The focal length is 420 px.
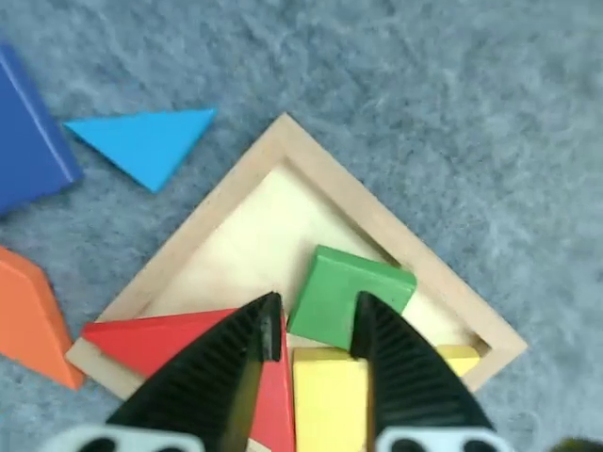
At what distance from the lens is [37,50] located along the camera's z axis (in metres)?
0.133

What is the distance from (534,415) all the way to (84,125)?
7.82 inches

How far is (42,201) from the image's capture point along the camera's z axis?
14.8 centimetres

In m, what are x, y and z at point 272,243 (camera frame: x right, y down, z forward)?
(-0.014, 0.006, 0.150)

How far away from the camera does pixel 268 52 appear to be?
133 mm

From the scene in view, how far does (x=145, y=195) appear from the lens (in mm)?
148

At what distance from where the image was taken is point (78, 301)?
0.524ft

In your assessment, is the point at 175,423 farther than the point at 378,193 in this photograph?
No

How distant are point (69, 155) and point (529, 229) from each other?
0.515 ft

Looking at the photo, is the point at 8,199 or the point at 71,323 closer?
the point at 8,199

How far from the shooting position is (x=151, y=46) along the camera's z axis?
133 mm

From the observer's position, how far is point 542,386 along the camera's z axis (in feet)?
0.556

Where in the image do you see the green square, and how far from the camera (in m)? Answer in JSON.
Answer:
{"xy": [344, 293], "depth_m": 0.145}

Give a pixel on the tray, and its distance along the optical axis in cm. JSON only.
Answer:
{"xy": [284, 127], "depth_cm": 13.2}

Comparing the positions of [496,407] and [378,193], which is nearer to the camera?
[378,193]

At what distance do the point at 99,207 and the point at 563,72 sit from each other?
15.9 centimetres

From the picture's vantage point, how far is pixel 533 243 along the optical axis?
152 mm

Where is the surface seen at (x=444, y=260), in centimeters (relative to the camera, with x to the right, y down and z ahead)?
(4.8, 1.2, 15.4)

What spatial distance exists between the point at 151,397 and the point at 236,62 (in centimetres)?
9.9
